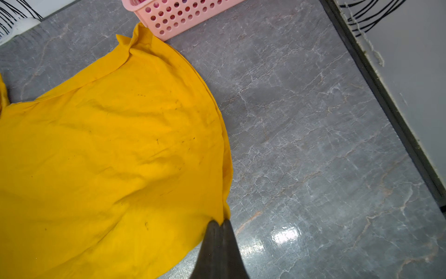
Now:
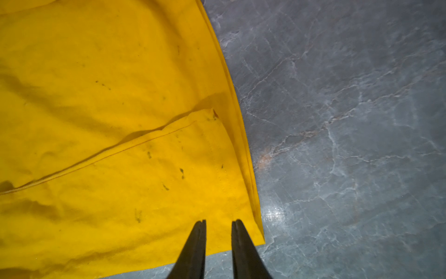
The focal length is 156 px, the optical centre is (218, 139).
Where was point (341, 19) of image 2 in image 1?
[235, 49]
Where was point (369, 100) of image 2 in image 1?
[256, 78]
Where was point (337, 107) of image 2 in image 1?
[242, 84]
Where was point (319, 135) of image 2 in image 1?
[237, 99]
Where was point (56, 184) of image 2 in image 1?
[107, 152]
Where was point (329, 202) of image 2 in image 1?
[250, 131]
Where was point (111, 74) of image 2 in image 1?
[136, 92]
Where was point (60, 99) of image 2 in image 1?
[112, 108]
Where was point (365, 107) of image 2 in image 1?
[255, 82]
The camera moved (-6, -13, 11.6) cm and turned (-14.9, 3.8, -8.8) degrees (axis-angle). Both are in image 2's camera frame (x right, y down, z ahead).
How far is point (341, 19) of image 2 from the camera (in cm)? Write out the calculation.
In image 1: (235, 49)
Lens distortion: small, but non-square pixels can throw off triangulation
Depth ≈ 13.0 cm
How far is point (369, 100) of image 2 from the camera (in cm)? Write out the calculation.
In image 1: (256, 78)
Lens distortion: small, but non-square pixels can throw off triangulation
Depth ≈ 13.5 cm
